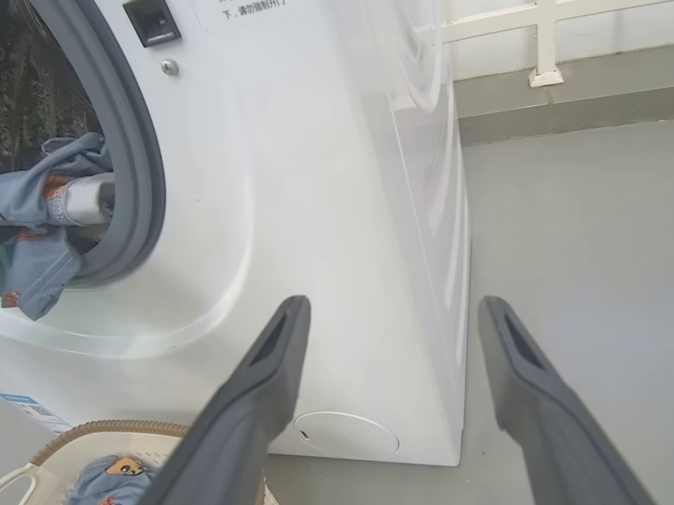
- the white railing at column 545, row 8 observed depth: 78 cm.
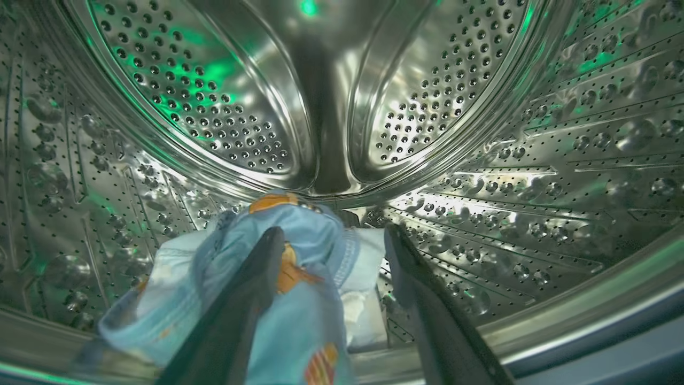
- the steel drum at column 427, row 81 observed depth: 30 cm.
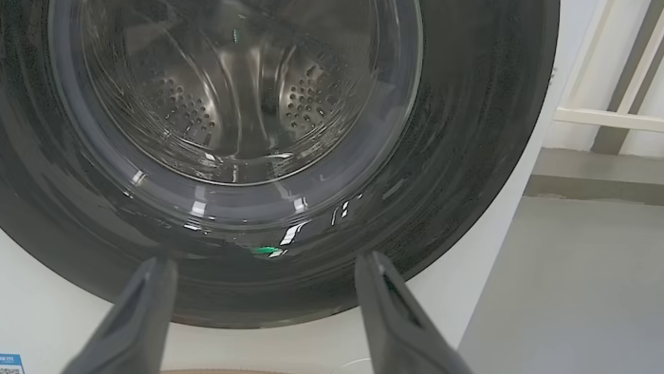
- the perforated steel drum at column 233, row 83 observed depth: 41 cm.
